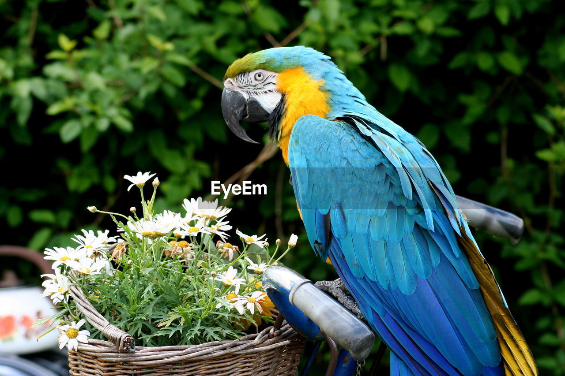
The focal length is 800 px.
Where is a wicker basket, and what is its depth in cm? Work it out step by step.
Position in the image: (183, 358)
Edge pixels: (70, 350), (299, 357)
Size in pixels = sqrt((299 - 70)^2 + (357 - 350)^2) = 229 px
True size: about 29.0 cm
Distance = focal length * true size / size in pixels = 800 * 29.0 / 229 = 101.3 cm
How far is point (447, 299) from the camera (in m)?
1.14
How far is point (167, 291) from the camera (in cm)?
105.6
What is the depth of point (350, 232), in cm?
122.3
